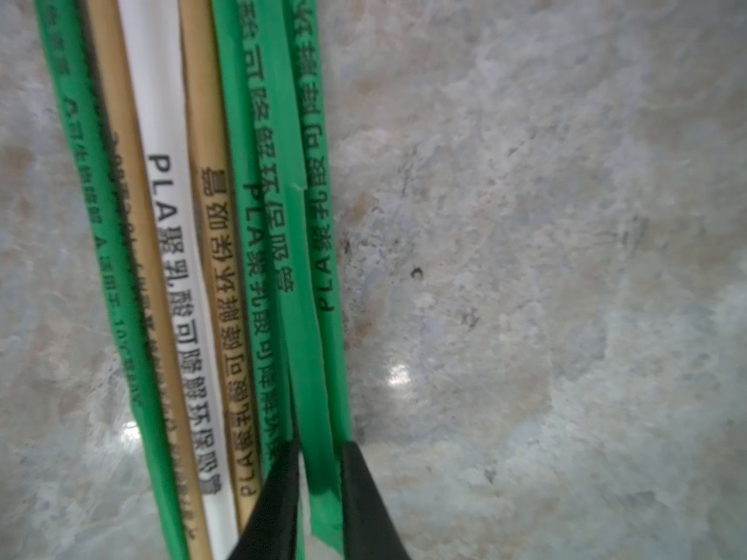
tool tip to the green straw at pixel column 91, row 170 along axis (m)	0.014
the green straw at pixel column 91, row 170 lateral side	left
